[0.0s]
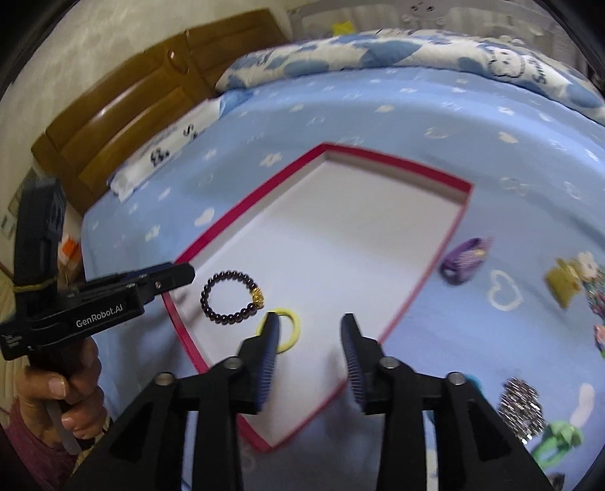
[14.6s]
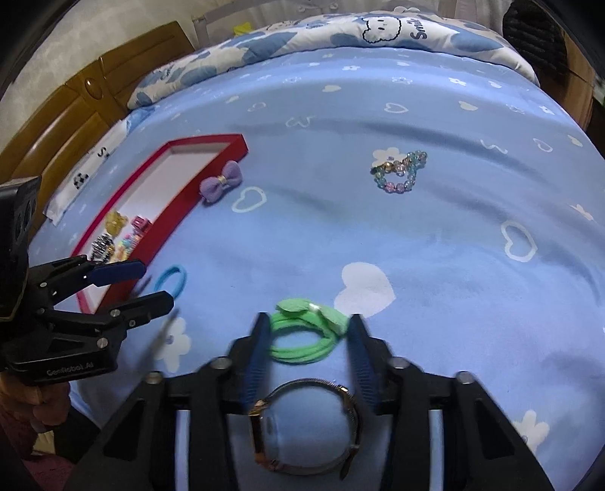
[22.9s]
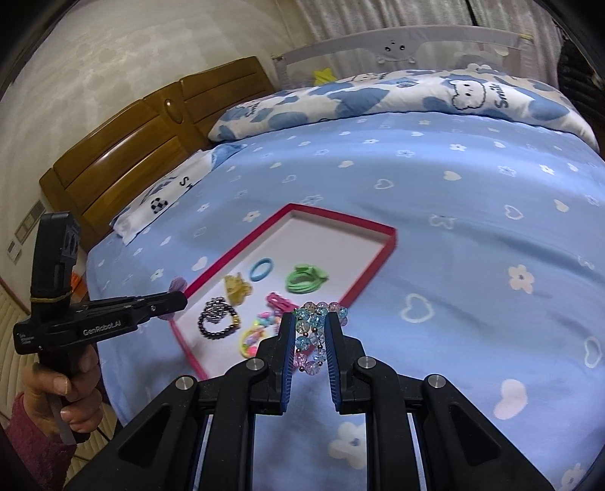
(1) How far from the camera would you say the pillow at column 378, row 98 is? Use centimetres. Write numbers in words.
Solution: seventy-four centimetres
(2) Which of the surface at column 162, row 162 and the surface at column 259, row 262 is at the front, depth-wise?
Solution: the surface at column 259, row 262
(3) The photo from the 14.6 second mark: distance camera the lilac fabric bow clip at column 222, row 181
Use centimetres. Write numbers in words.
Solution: twenty-two centimetres
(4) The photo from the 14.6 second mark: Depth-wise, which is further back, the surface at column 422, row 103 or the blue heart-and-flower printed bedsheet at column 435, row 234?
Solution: the surface at column 422, row 103
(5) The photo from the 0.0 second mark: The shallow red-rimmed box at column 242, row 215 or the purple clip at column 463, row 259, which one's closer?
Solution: the purple clip
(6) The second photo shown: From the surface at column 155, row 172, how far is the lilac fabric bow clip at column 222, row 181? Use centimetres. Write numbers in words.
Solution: twenty-three centimetres
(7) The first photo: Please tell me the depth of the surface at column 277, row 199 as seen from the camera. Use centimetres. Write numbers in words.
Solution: twenty-nine centimetres
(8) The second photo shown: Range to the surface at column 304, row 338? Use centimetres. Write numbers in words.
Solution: thirteen centimetres
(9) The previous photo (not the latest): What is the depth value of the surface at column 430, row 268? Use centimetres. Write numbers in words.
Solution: fourteen centimetres
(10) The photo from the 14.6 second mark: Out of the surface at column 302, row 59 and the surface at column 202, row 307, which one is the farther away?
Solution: the surface at column 302, row 59
